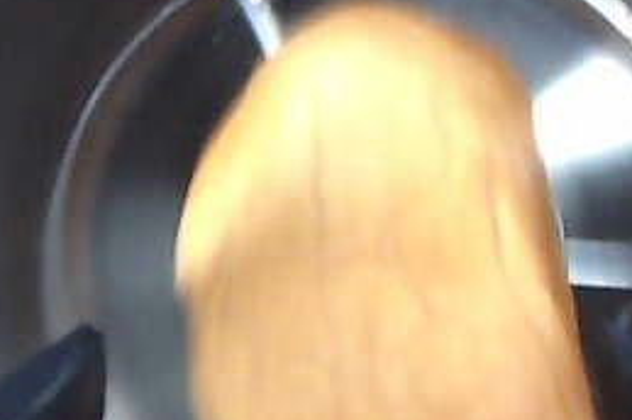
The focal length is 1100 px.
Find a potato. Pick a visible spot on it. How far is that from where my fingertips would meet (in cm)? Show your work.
Where the fingertips would meet: at (357, 361), depth ≈ 12.3 cm
Potato: at (396, 411), depth ≈ 12.4 cm
Ahead = object depth - fingertip depth = 12.4 - 12.3 = 0.1 cm
Right of the fingertips ≈ 0.4 cm
Down from the fingertips ≈ 0.6 cm
Straight-line distance = √(ahead² + right² + down²) = √(0.1² + 0.4² + 0.6²) = 0.7 cm
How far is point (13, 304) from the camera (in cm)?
17.3
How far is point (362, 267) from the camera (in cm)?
12.7
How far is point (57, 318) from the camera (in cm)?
18.2
